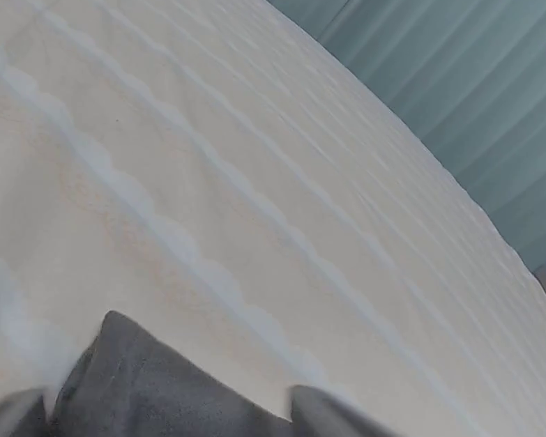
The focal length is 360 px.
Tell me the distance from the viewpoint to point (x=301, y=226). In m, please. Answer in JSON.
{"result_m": 0.244}
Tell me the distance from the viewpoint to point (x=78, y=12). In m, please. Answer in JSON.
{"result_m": 0.232}
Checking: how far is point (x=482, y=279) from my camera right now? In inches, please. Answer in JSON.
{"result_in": 21.5}
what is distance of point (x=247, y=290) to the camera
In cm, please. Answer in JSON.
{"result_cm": 17.0}
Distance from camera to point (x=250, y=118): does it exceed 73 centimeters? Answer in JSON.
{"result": false}
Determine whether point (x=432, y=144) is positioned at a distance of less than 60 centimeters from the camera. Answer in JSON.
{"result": false}
